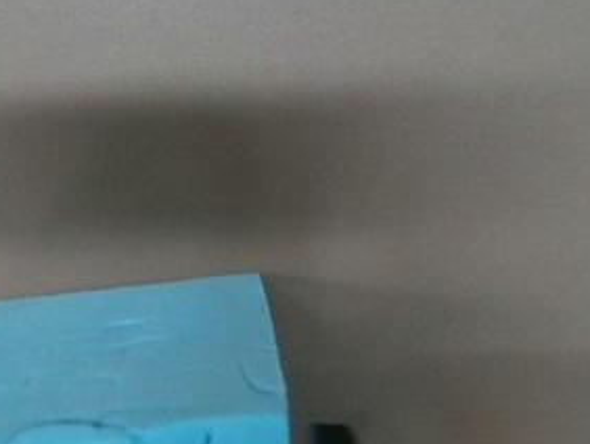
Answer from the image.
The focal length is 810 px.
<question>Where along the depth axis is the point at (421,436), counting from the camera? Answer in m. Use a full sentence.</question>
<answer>The range from the camera to the point at (421,436) is 0.189 m.</answer>
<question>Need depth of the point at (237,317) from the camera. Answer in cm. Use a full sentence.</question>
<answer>The point at (237,317) appears at a camera distance of 14.9 cm.</answer>
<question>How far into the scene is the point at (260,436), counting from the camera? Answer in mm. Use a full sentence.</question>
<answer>The range from the camera to the point at (260,436) is 114 mm.</answer>
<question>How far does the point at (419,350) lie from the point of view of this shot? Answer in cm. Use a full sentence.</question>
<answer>The z-distance from the camera to the point at (419,350) is 18.2 cm.</answer>
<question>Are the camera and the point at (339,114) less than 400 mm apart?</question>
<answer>yep</answer>
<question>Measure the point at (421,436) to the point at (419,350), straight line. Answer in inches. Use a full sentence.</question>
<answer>The direct distance between the point at (421,436) and the point at (419,350) works out to 0.8 in.</answer>
